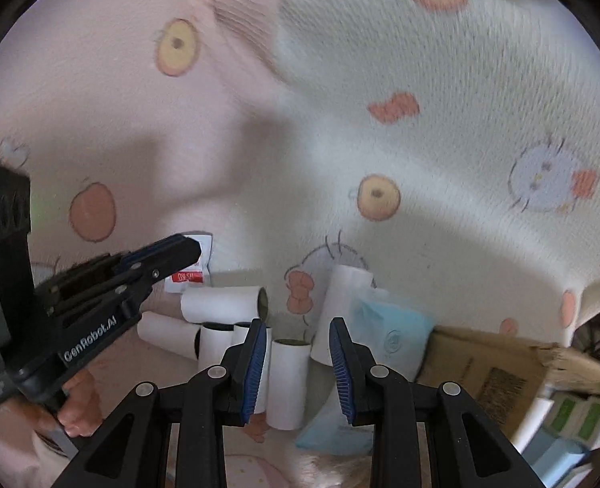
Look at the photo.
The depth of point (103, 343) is 7 centimetres.
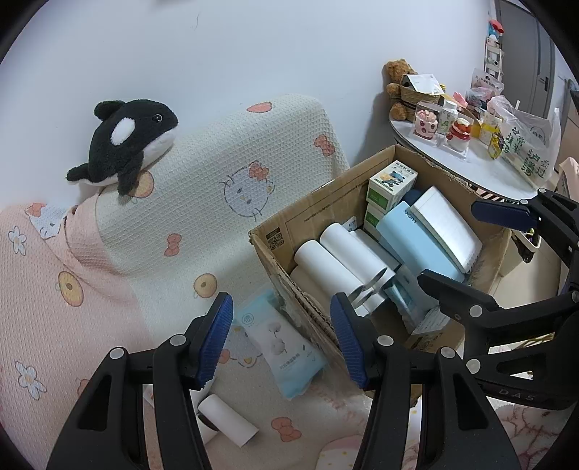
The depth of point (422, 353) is 7 centimetres.
